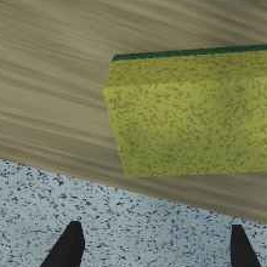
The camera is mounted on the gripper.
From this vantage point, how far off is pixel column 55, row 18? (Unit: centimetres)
24.1 cm.
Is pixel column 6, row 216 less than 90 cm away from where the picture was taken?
Yes.
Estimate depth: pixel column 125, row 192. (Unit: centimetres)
34.3 cm.
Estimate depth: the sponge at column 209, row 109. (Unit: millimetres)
225 mm.
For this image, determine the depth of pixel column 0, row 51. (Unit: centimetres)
26.1 cm.
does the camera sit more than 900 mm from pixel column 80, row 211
No.
